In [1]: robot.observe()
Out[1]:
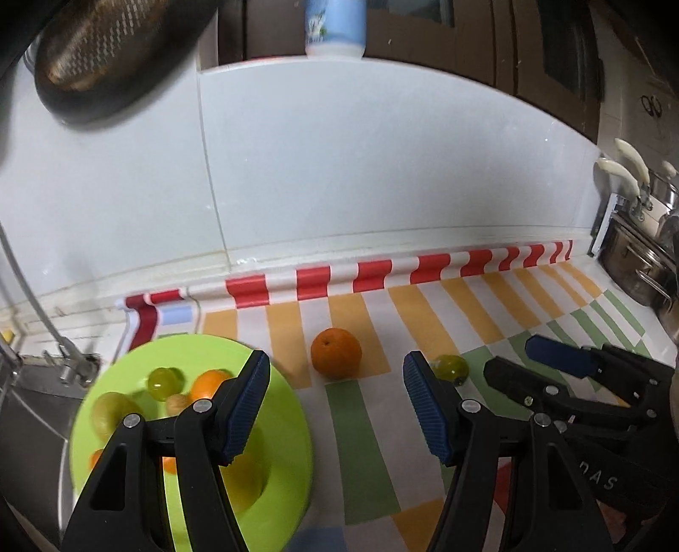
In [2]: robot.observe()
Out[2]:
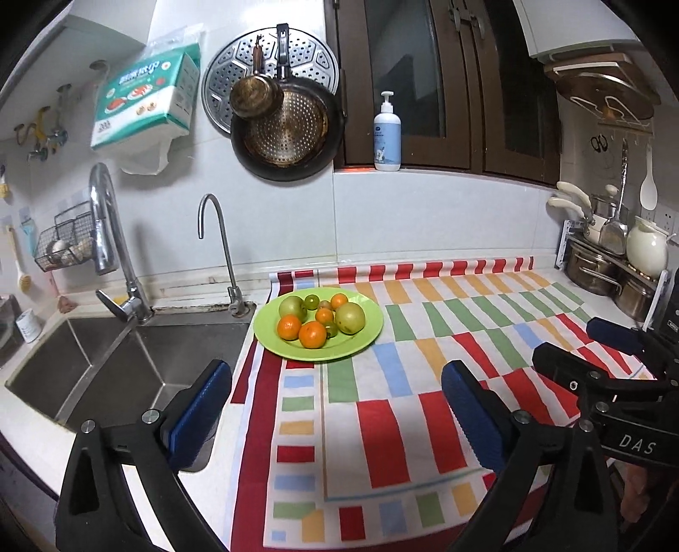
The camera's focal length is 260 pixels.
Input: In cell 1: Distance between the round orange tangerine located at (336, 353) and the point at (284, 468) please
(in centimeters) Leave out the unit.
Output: 9.4
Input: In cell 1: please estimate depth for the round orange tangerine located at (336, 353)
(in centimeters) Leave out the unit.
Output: 19.4
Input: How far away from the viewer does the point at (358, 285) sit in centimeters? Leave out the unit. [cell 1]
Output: 29.2
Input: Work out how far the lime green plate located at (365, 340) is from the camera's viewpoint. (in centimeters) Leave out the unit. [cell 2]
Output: 38.1
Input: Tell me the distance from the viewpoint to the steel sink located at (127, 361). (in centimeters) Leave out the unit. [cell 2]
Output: 44.9
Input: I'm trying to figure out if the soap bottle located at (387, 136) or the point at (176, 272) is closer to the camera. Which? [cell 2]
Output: soap bottle located at (387, 136)
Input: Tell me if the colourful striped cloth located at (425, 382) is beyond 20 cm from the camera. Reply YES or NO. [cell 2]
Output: YES
